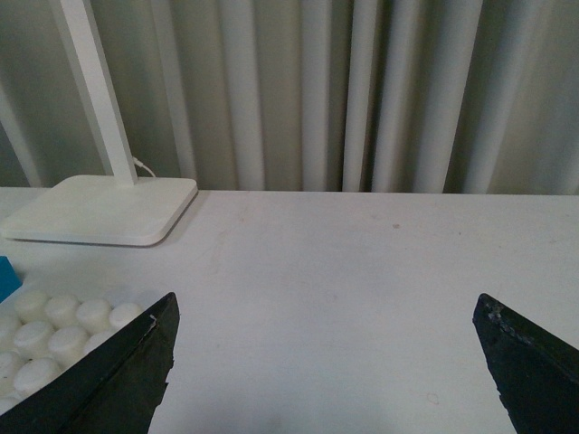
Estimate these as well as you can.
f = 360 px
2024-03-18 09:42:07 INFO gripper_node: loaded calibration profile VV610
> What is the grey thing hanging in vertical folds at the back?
A curtain.
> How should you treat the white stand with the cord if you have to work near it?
Gently, without snagging its cord.
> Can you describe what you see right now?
I see a mostly bare white tabletop in front of a grey curtain, with a white stand at the back left, some round white bumps and a bit of something blue at the left edge, and my two dark gripper fingers in the lower corners.
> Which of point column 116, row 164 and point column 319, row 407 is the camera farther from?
I'd go with point column 116, row 164.
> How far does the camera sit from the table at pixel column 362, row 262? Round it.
The camera is 39 cm from the table at pixel column 362, row 262.
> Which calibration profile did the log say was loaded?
VV610
